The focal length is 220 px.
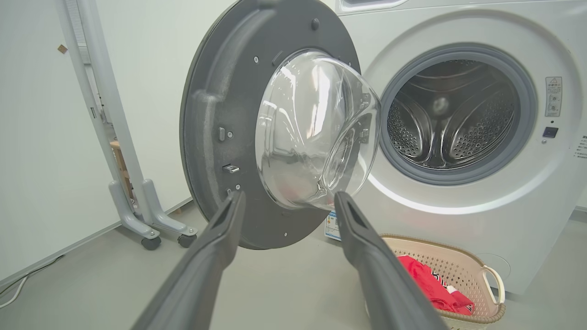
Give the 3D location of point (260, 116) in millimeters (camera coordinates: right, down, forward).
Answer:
(-41, -71, 267)

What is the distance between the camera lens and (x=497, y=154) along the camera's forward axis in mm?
486

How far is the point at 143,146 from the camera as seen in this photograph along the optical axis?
80.1 cm

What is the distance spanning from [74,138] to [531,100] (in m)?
1.19

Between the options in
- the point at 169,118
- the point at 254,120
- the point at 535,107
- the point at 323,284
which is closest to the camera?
the point at 254,120

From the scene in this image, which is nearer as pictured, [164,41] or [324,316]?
[324,316]

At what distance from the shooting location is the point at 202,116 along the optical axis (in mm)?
222

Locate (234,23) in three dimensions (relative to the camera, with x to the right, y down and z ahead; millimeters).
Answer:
(-60, -151, 217)

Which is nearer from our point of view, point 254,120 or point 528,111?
point 254,120

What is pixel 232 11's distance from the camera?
0.697 feet

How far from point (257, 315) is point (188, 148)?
446mm

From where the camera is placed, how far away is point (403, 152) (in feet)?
1.88

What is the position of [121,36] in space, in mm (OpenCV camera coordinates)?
(-528, -423, 652)

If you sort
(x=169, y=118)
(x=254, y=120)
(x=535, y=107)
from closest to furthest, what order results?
(x=254, y=120) < (x=535, y=107) < (x=169, y=118)

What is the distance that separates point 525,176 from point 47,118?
4.048ft

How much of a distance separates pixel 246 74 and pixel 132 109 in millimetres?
716

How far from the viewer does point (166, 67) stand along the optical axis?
79.5cm

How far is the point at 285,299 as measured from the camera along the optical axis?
54.9 cm

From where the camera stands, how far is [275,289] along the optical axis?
1.866 ft

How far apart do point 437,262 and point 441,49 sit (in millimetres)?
502

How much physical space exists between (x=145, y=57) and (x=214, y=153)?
0.74 metres

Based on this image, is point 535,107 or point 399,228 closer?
point 535,107

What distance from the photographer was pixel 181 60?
833 millimetres
